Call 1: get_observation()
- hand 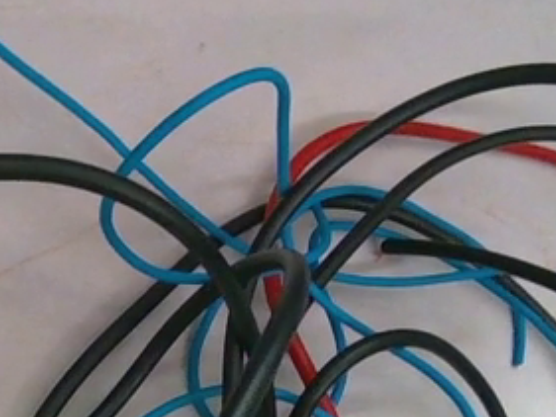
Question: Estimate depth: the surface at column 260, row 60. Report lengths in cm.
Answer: 16.1 centimetres

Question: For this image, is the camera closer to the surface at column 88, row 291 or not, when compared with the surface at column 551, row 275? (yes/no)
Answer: Yes

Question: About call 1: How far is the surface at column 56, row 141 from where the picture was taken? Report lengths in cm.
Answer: 13.4 centimetres

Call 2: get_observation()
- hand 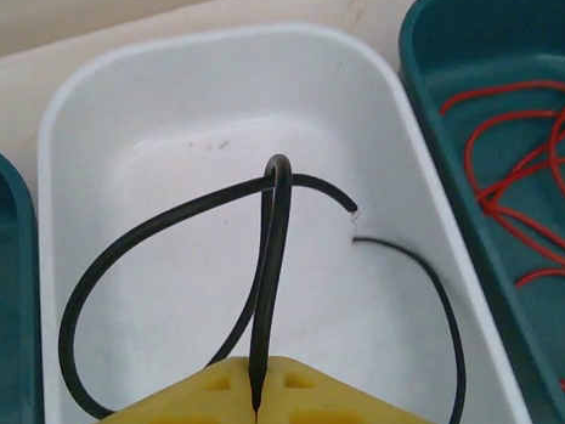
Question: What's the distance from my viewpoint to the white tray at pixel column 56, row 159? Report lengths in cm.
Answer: 19.8 centimetres

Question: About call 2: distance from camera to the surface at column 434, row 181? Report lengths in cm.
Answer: 20.5 centimetres

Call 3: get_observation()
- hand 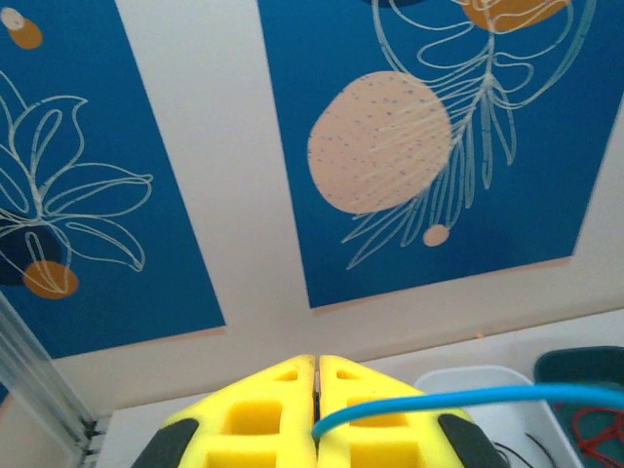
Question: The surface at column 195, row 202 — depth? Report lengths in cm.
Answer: 44.7 centimetres

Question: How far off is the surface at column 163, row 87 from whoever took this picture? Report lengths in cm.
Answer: 37.7 centimetres

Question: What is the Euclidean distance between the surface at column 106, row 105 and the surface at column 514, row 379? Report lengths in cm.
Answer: 58.7 centimetres

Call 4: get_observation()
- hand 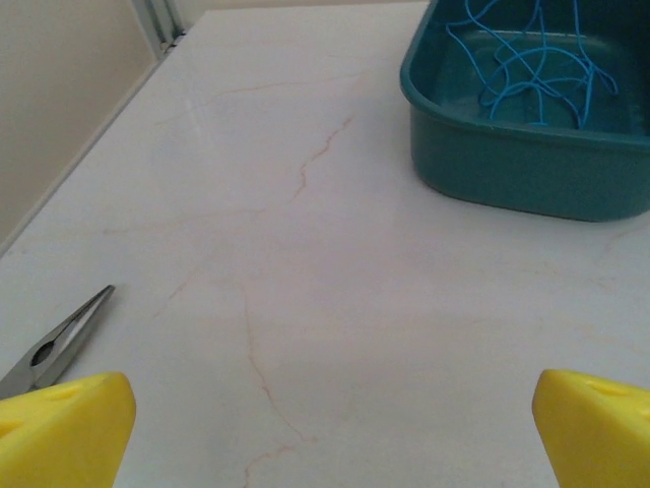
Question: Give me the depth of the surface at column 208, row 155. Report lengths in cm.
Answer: 29.6 centimetres

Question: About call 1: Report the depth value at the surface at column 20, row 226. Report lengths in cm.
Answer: 12.7 centimetres

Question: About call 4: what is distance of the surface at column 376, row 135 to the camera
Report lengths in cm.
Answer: 29.1 centimetres

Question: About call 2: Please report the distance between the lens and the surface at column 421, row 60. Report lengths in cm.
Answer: 28.3 centimetres

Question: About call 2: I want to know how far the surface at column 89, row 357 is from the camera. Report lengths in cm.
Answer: 19.5 centimetres

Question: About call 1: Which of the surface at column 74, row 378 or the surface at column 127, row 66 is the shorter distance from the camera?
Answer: The surface at column 74, row 378

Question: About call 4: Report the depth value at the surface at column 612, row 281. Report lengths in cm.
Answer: 19.8 centimetres

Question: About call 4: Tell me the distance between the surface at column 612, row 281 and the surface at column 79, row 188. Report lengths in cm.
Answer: 33.9 centimetres

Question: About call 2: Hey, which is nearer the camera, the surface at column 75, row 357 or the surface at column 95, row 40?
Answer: The surface at column 75, row 357

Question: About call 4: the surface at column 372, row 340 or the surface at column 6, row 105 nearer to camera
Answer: The surface at column 372, row 340

